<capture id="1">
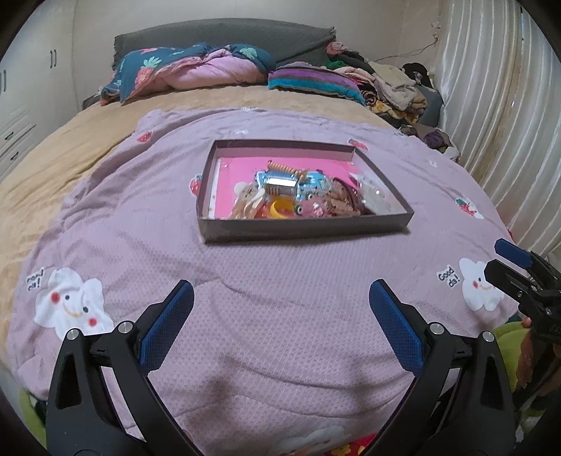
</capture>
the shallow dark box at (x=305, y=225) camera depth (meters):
0.252
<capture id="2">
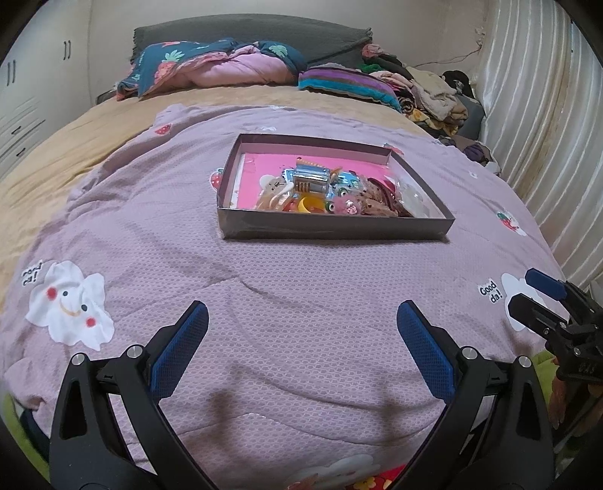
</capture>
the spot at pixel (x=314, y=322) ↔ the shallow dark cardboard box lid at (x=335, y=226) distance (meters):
0.106
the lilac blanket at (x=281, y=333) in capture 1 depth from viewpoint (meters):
0.181
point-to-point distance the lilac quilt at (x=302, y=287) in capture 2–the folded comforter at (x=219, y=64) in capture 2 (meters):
1.300
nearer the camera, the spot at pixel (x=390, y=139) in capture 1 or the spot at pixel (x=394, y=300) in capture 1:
spot at pixel (x=394, y=300) in capture 1
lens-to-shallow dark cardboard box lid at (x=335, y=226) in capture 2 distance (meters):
0.245
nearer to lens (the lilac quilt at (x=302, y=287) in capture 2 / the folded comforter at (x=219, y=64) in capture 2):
lilac quilt
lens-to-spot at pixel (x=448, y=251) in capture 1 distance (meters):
0.279
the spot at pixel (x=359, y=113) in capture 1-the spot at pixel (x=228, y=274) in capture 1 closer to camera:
spot at pixel (x=228, y=274) in capture 1
